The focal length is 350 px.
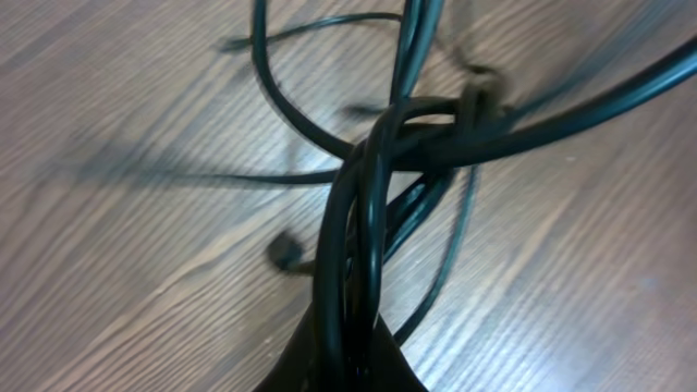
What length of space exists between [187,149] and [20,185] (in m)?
0.125

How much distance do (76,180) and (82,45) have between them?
0.108 metres

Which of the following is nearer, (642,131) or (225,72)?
(225,72)

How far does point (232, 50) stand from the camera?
285 mm

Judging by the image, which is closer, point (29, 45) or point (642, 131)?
point (29, 45)

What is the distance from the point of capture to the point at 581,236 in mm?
293

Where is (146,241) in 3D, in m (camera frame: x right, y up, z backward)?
(-0.153, -0.034, -0.265)

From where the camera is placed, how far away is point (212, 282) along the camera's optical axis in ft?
0.873

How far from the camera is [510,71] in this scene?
0.303 metres

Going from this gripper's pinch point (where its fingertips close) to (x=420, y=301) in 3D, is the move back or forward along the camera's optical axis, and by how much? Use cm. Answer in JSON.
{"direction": "forward", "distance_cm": 18.2}

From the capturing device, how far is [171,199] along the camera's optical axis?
0.885 ft

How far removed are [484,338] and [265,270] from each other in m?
0.180

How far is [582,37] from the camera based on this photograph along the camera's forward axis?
0.311 m

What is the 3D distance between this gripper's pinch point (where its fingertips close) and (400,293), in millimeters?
190

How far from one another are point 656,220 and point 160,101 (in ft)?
1.386

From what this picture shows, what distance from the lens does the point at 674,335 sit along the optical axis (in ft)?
0.954

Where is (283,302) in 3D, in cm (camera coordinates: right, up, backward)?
(-5.0, -8.0, -26.9)

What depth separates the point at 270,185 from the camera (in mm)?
277

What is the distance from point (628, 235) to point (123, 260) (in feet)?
1.335

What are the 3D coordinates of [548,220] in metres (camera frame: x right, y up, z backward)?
(0.165, -0.020, -0.292)

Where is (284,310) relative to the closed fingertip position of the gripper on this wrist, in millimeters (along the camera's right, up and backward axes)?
(-48, -53, -173)

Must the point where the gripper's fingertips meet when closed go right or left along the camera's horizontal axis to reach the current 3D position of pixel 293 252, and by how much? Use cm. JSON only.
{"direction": "left", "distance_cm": 4.2}

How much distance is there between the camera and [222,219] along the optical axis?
0.271 metres

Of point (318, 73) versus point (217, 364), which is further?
point (318, 73)

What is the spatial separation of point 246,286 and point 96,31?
23.5cm
